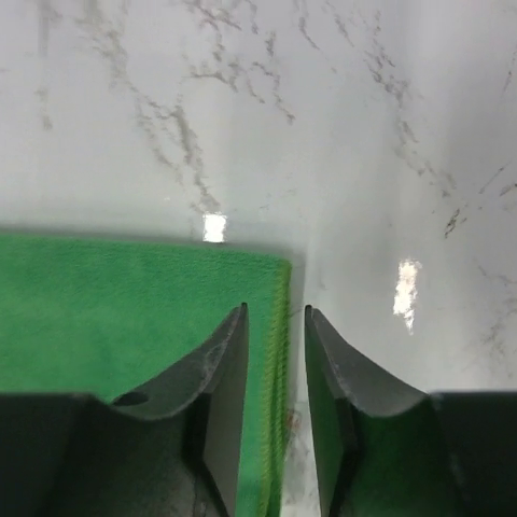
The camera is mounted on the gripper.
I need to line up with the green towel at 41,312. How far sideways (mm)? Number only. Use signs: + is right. -125
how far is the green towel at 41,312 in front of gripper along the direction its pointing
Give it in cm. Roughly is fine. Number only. 4
